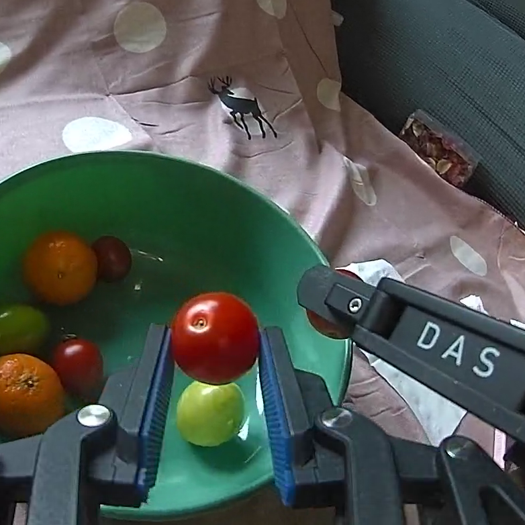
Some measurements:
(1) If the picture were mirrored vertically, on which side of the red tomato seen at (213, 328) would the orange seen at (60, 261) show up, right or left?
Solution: Left.
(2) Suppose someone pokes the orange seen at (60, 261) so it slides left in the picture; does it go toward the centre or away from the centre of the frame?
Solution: Away from the centre.
